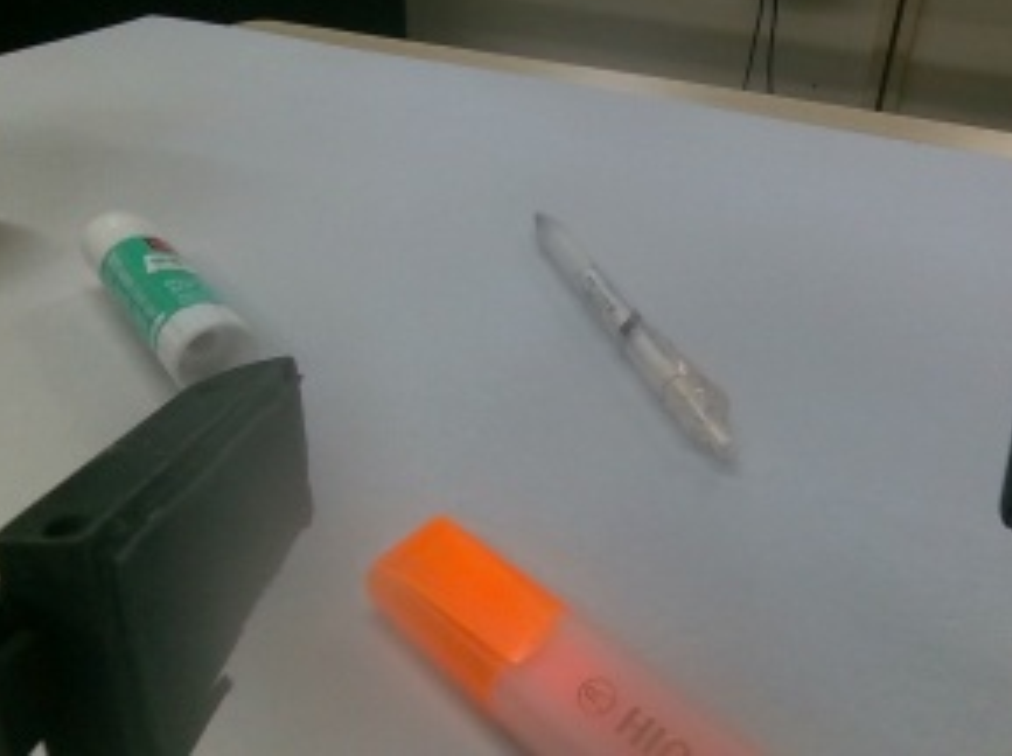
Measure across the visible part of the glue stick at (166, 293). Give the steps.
Actual size ≈ 2.2 cm
Edges: (134, 324), (190, 272)
Size in the image = √((190 − 134)² + (324 − 272)²) = 76 px
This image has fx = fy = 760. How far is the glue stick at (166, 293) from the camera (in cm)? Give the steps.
Depth = focal length × actual size / size in the image = 760 × 2.2 / 76 = 22.0 cm
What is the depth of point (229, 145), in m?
0.387
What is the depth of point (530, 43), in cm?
166.7
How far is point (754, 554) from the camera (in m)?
0.180
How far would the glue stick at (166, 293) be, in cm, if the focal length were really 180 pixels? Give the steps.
Depth = focal length × actual size / size in the image = 180 × 2.2 / 76 = 5.2 cm
